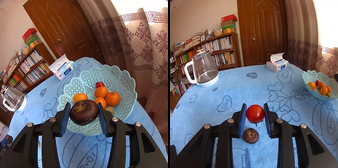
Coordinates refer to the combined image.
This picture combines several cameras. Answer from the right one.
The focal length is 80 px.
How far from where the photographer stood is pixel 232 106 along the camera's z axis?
0.881ft

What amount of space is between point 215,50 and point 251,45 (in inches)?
25.51

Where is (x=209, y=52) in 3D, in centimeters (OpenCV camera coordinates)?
(-24.7, -17.1, 36.6)

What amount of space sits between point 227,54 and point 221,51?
10.6cm

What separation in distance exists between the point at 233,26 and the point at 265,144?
4.536 ft

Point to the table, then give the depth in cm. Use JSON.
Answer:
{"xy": [242, 88], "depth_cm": 35.5}

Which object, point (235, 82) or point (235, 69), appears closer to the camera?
point (235, 82)

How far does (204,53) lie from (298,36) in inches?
40.63

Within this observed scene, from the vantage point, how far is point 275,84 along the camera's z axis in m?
0.359

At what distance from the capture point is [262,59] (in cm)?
138.5

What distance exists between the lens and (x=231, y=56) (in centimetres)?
119.9

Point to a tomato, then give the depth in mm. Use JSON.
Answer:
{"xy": [255, 113], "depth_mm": 100}

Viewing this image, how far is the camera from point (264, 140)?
0.525ft

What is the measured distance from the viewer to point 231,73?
0.497 m

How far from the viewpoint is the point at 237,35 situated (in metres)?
1.173

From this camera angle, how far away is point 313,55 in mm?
756

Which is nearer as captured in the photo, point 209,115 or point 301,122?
point 301,122

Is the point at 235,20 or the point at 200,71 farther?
the point at 235,20

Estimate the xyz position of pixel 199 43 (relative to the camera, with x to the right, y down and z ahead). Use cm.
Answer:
(-97.8, -71.3, 102.9)
